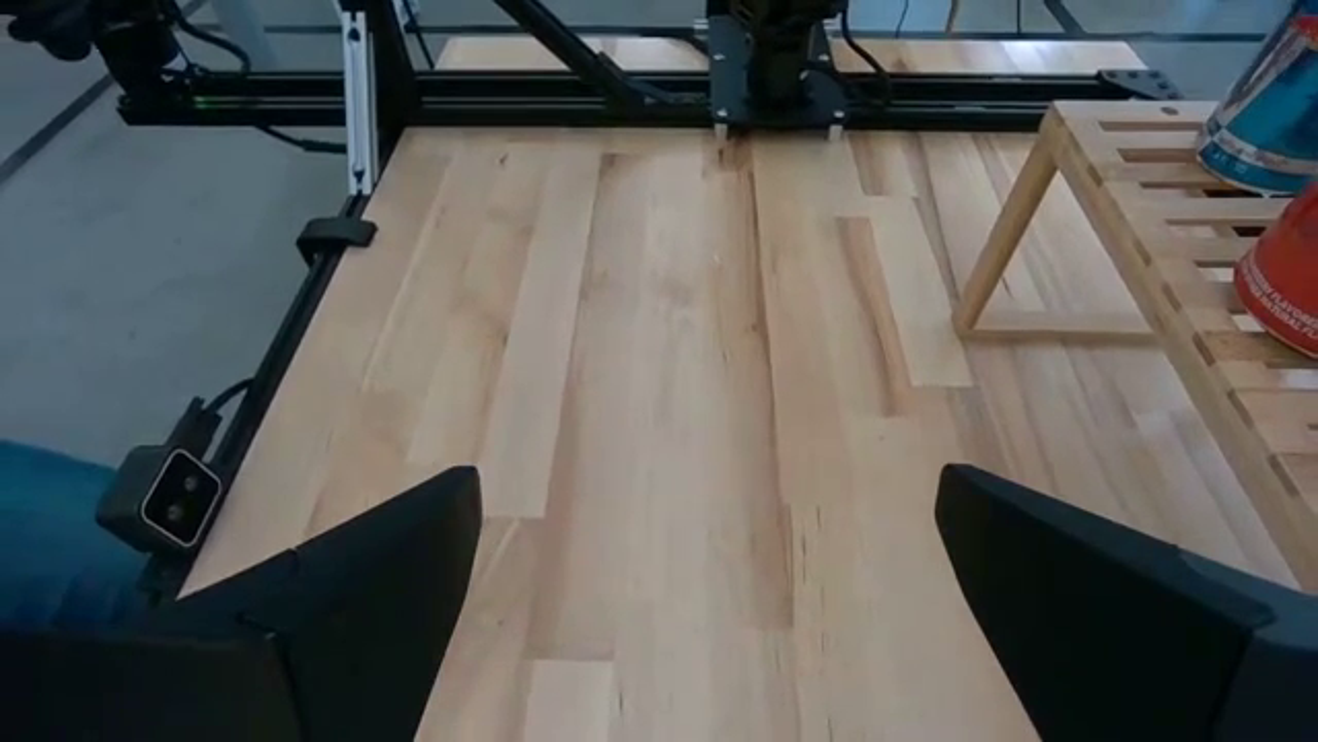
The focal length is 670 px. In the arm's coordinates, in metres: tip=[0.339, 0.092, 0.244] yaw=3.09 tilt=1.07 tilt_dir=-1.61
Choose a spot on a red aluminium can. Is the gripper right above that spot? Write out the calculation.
Red aluminium can: pixel (1279, 266)
Where the gripper would land: below the image
Gap right in the image ≈ 0.210 m
Gap up in the image ≈ 0.126 m
Image right, in the arm's axes = (cos(yaw), sin(yaw)) = (cos(3.09), sin(3.09)) = (-0.999, 0.052)
Image up, in the arm's axes = (-sin(yaw), cos(yaw)) = (-0.052, -0.999)
Move = gap right · image right + gap up · image up = 0.210 · (-0.999, 0.052) + 0.126 · (-0.052, -0.999) = (-0.216, -0.115) m
Target = tip + move = (0.339, 0.092) + (-0.216, -0.115) = (0.123, -0.023) m
Length of the move = √((-0.216)² + (-0.115)²) = 0.245 m
Lined up (within 0.02 m)? 0.245 ≥ 0.02, so no
